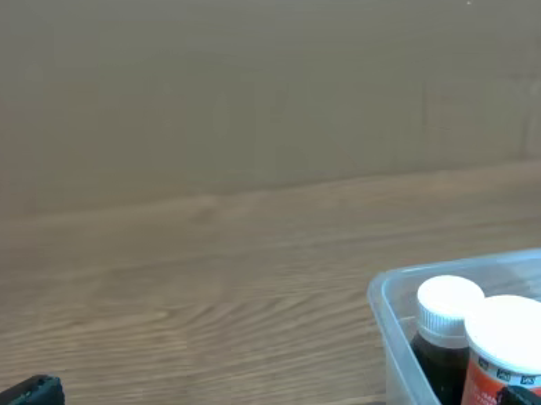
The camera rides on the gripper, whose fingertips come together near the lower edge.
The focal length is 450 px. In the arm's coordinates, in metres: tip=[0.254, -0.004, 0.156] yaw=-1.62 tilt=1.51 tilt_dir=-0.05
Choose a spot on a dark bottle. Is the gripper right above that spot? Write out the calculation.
Dark bottle: pixel (448, 295)
Where the gripper would land: below the picture
Gap right in the picture ≈ 0.075 m
Gap up in the picture ≈ 0.099 m
Picture right, in the arm's axes = (cos(yaw), sin(yaw)) = (cos(-1.62), sin(-1.62)) = (-0.049, -0.999)
Picture up, in the arm's axes = (-sin(yaw), cos(yaw)) = (0.999, -0.049)
Move = gap right * picture right + gap up * picture up = 0.075 * (-0.049, -0.999) + 0.099 * (0.999, -0.049) = (0.095, -0.080) m
Goal = tip + move = (0.254, -0.004) + (0.095, -0.080) = (0.349, -0.084) m
Distance to move = sqrt(0.095^2 + (-0.080)^2) = 0.124 m
Lined up (within 0.02 m)? 0.124 >= 0.02, so no
